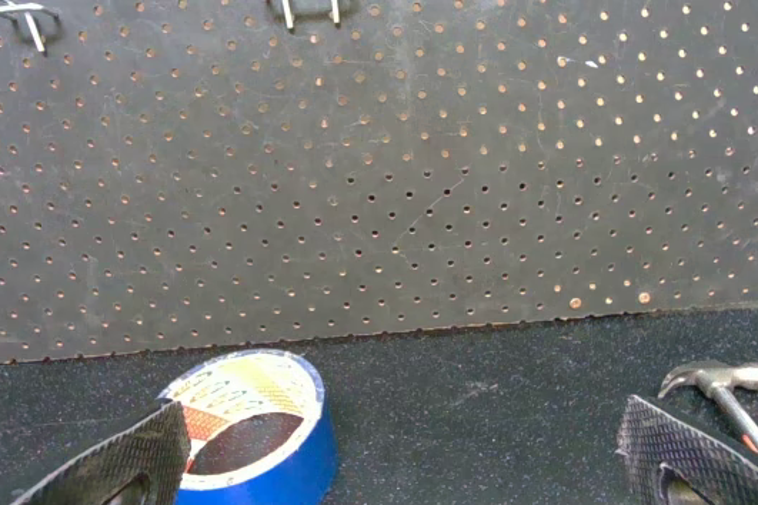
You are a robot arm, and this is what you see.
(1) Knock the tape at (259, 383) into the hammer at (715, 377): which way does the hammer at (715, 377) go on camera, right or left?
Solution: right
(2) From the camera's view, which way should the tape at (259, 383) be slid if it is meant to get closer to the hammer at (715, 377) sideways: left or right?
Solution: right
